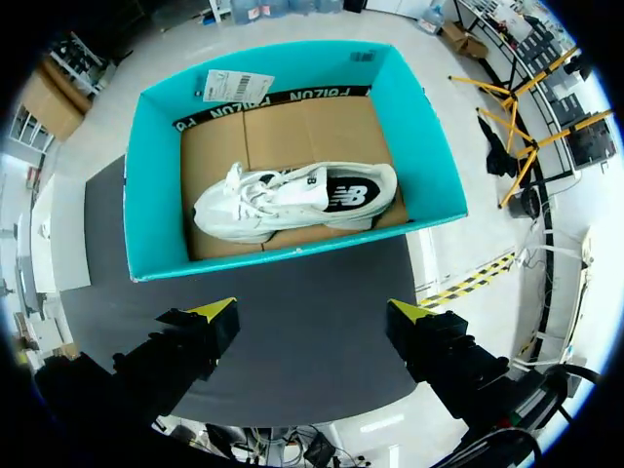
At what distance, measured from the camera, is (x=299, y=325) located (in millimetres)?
325

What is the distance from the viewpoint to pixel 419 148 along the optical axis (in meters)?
0.25

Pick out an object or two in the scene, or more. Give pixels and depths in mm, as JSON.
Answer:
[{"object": "white shoe", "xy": [292, 201], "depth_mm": 227}, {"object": "teal shoebox", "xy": [156, 175], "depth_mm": 242}]

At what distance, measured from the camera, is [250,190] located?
247 mm

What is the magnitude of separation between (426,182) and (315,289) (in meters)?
0.24

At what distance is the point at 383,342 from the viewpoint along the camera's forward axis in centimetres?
32.9

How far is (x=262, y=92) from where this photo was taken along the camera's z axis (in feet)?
0.97

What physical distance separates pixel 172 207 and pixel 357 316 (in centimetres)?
36.5

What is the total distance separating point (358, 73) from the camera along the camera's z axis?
278mm

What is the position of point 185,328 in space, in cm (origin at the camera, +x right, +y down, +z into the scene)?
(-4.8, 3.7, 6.0)

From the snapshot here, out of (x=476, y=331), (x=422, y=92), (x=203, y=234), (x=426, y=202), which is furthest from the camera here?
(x=476, y=331)

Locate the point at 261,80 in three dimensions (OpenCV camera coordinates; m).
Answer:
(-0.084, -0.243, 0.263)

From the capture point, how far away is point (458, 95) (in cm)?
123.2

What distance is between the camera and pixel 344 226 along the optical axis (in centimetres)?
30.3

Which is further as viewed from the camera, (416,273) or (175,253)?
(416,273)

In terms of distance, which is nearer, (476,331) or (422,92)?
(422,92)

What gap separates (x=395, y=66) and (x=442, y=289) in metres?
1.31

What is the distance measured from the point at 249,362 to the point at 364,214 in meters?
0.33
